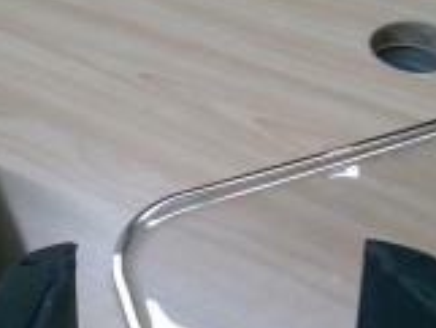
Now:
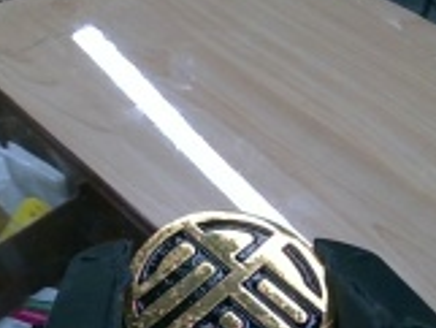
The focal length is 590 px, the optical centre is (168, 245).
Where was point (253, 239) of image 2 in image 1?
moved
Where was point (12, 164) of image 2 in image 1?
out of view
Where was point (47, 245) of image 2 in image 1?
out of view
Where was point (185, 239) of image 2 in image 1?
moved
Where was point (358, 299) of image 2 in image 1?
on the gripper
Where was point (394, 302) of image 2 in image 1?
on the gripper
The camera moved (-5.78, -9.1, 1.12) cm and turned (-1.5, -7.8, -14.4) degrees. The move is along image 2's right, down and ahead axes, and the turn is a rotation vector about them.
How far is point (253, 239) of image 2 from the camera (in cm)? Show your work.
Match in image 1: it moved, so can't triangulate
Depth by eye ≈ 9.4 cm
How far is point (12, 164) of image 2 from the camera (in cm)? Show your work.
Match in image 1: out of view, so can't triangulate
Depth by eye ≈ 28.8 cm
